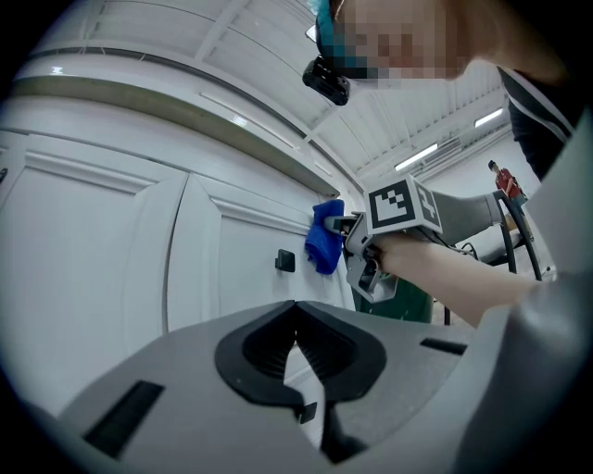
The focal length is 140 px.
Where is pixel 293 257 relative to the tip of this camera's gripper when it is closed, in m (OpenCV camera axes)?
(-0.011, -0.019, 0.095)

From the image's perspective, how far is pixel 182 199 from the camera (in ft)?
0.439

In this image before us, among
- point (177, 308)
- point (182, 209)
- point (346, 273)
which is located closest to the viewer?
point (177, 308)

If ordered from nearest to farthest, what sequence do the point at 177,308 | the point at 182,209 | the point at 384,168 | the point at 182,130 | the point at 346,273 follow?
the point at 177,308
the point at 182,209
the point at 182,130
the point at 346,273
the point at 384,168

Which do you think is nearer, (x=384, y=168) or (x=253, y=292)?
(x=253, y=292)

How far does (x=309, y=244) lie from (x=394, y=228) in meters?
0.143

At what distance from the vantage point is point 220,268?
0.146 m

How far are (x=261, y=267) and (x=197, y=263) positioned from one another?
82 mm

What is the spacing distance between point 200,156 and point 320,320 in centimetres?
24.5

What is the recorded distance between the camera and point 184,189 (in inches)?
5.47

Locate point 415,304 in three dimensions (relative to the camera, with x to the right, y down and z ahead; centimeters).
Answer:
(64.8, 37.4, 56.9)

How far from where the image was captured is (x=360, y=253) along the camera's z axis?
168 millimetres

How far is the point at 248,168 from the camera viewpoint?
22.9 centimetres

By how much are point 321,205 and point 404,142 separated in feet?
12.120

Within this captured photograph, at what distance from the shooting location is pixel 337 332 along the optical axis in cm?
6.3

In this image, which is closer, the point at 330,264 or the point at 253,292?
the point at 253,292

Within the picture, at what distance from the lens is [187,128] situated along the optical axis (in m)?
0.162

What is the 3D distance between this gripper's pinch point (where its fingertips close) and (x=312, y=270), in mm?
147

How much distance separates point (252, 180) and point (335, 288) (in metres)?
0.264

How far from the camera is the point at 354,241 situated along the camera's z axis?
0.581ft

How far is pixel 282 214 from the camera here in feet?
0.789

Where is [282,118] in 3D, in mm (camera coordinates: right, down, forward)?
(-199, -1802, 1803)

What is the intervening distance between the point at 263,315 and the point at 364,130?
3.172m

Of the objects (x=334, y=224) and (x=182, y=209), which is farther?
(x=334, y=224)

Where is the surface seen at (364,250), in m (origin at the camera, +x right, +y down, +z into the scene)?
(0.089, 0.020, 0.167)

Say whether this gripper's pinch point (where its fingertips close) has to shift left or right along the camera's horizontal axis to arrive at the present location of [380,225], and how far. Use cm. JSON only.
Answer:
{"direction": "right", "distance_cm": 9.0}

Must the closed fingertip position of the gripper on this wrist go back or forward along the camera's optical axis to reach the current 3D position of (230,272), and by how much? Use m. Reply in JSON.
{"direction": "forward", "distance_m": 0.042}
